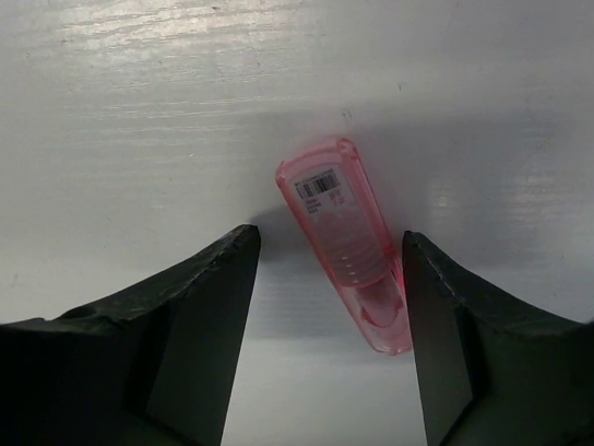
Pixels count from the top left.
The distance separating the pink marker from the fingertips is 1 centimeter.
